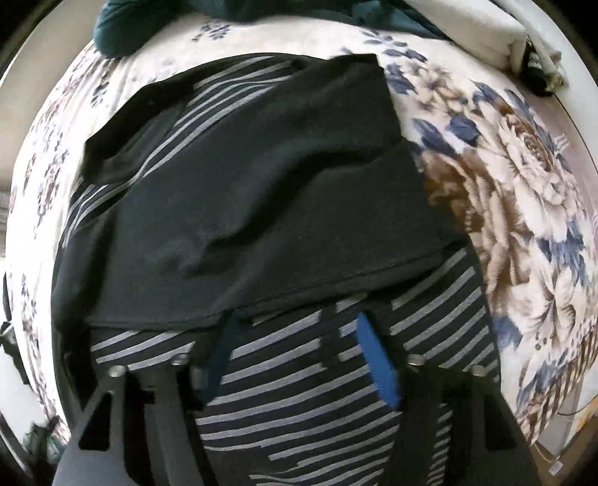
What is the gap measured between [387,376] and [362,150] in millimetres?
137

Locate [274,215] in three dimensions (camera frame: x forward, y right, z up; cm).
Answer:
(15.0, -1.5, 2.4)

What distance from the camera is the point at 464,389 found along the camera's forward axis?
0.182ft

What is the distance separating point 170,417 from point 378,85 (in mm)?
237

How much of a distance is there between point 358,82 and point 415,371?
0.197 meters

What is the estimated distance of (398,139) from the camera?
0.145 meters

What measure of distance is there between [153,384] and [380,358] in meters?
0.088

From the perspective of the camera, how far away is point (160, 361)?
0.158 m

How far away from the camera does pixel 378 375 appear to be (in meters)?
0.079

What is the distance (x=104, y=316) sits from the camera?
171mm

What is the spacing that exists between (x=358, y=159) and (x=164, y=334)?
0.671 ft

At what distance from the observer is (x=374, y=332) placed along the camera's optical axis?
0.095 meters

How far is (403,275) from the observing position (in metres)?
0.128

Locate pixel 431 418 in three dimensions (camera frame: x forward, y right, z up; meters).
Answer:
(0.046, 0.039, -0.048)

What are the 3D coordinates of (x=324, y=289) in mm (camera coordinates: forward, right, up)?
(137, 16, -23)

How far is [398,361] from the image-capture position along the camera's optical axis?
73 millimetres

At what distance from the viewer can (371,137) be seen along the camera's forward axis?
14.3 cm
